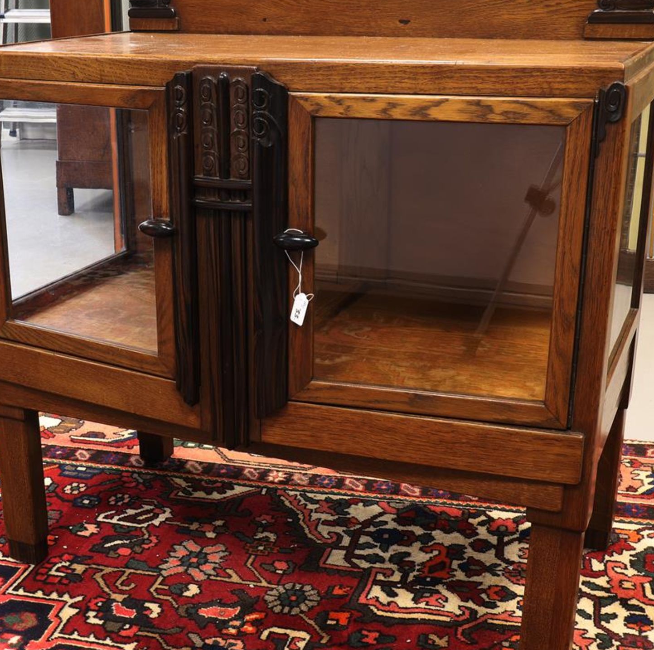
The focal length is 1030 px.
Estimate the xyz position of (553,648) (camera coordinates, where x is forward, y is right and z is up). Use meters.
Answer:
(1.60, 0.35, -0.50)

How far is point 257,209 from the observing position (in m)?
1.49

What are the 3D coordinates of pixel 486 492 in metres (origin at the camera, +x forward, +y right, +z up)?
(1.56, 0.24, -0.25)

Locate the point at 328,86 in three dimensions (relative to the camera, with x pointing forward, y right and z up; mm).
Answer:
(1429, 2, 329)

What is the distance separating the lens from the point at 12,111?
1.68 m

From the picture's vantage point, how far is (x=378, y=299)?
1683mm

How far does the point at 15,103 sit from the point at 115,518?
0.91 metres

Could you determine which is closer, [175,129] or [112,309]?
[175,129]

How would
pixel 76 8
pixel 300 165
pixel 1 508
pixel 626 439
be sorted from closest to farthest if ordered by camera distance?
pixel 300 165 → pixel 1 508 → pixel 626 439 → pixel 76 8

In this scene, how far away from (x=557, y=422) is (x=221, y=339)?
1.70 ft

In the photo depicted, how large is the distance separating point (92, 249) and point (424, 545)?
88 centimetres

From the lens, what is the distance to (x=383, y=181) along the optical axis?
1.62 m

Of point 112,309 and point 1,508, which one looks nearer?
point 112,309

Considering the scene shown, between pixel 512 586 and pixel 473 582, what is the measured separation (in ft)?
0.24

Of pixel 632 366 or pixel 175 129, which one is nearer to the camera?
pixel 175 129

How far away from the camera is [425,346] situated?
163 centimetres

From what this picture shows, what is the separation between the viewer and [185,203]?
153 cm

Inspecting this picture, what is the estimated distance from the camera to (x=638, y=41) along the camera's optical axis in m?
1.80

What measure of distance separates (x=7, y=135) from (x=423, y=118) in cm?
76

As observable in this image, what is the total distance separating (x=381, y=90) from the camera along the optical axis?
1411mm

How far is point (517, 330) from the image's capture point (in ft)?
5.12

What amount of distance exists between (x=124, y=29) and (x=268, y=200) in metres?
2.77

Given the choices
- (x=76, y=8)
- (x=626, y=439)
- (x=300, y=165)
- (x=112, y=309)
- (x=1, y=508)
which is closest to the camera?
(x=300, y=165)
